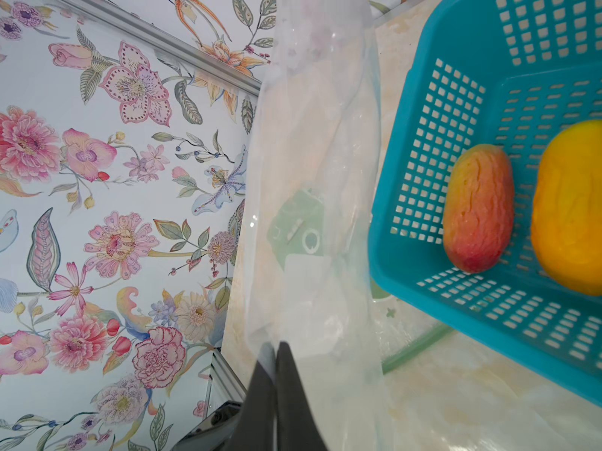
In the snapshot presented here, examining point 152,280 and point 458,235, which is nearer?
point 458,235

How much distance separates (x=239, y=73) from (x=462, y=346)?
0.71m

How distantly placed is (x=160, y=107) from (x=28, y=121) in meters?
0.25

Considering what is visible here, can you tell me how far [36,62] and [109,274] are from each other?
1.403 ft

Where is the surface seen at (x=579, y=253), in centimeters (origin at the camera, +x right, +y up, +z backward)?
(19.4, -1.8, -19.5)

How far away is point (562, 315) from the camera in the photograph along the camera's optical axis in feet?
0.69

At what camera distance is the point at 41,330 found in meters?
0.49

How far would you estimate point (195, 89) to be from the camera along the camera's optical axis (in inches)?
24.85

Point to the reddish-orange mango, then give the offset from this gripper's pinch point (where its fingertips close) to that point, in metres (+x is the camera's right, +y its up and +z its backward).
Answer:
[478, 211], offset (0.165, 0.060, -0.144)

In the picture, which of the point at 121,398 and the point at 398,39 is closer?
the point at 398,39

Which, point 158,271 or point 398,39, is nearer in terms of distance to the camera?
point 398,39

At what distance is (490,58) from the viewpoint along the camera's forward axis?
26.1 centimetres

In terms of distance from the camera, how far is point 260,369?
7.9cm

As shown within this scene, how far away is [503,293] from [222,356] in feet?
2.25

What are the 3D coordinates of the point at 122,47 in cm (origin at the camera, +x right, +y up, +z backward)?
(-40.2, 37.3, -52.1)

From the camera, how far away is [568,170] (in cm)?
20.1

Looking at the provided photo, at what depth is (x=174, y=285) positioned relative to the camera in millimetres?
659

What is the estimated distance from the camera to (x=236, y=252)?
2.517 feet
